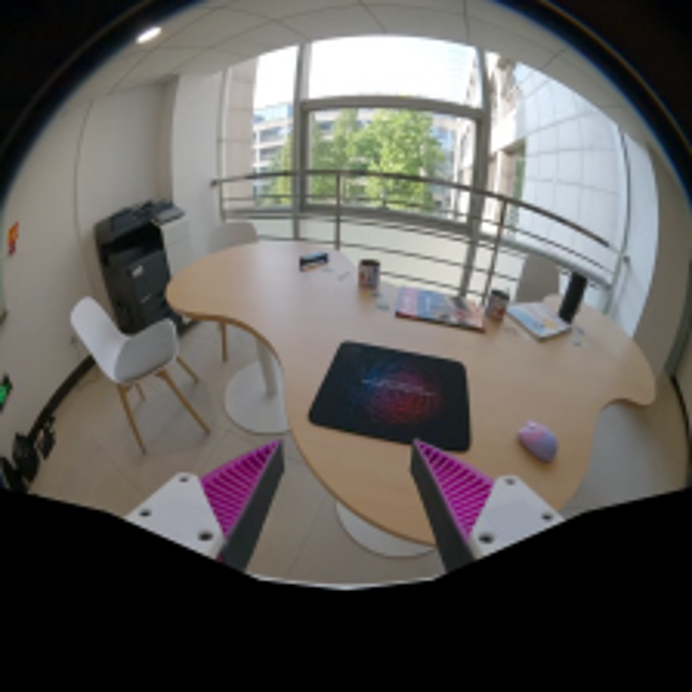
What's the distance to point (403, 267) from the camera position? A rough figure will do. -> ~217 cm
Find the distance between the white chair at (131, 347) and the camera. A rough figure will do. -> ~105 cm
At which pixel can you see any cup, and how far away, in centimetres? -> (369, 276), 88 cm
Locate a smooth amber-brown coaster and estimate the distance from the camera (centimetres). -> smooth amber-brown coaster not visible
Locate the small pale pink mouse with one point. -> (539, 443)
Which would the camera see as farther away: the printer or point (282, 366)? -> the printer
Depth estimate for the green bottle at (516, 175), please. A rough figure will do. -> can't see any green bottle
